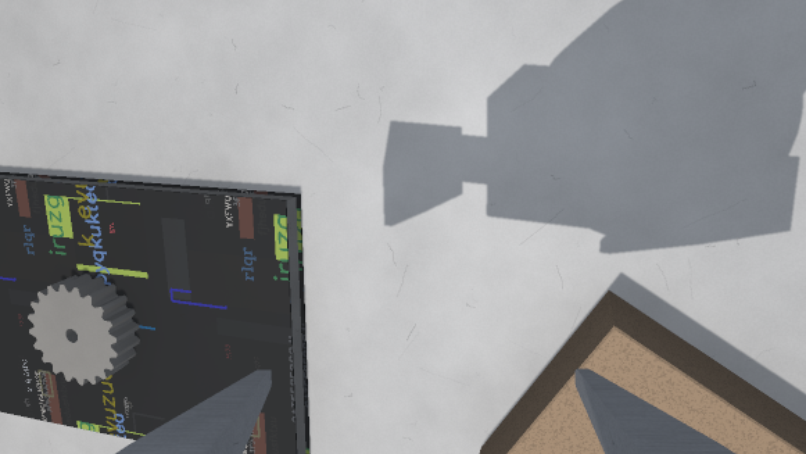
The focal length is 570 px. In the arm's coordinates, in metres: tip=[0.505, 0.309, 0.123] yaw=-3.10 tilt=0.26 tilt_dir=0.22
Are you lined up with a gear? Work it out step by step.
Gear: at (83, 328)
Going straight down, the gripper lands at: (473, 275)
Gap right in the picture ≈ -0.188 m
Gap up in the picture ≈ -0.032 m
Picture right, in the arm's axes = (cos(yaw), sin(yaw)) = (cos(-3.10), sin(-3.10)) = (-0.999, -0.042)
Picture up, in the arm's axes = (-sin(yaw), cos(yaw)) = (0.042, -0.999)
Move = gap right × picture right + gap up × picture up = -0.188 × (-0.999, -0.042) + (-0.032) × (0.042, -0.999) = (0.186, 0.040) m
Goal = tip + move = (0.505, 0.309) + (0.186, 0.040) = (0.691, 0.349) m
Distance to move = √(0.186² + 0.040²) = 0.190 m
Lined up (within 0.02 m)? 0.190 ≥ 0.02, so no
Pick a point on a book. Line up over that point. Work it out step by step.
Book: at (178, 285)
Going straight down, the gripper lands at: (473, 275)
Gap right in the picture ≈ -0.143 m
Gap up in the picture ≈ -0.012 m
Picture right, in the arm's axes = (cos(yaw), sin(yaw)) = (cos(-3.10), sin(-3.10)) = (-0.999, -0.042)
Picture up, in the arm's axes = (-sin(yaw), cos(yaw)) = (0.042, -0.999)
Move = gap right × picture right + gap up × picture up = -0.143 × (-0.999, -0.042) + (-0.012) × (0.042, -0.999) = (0.142, 0.018) m
Goal = tip + move = (0.505, 0.309) + (0.142, 0.018) = (0.647, 0.327) m
Distance to move = √(0.142² + 0.018²) = 0.143 m
Lined up to begin with (within 0.02 m)? 0.143 ≥ 0.02, so no
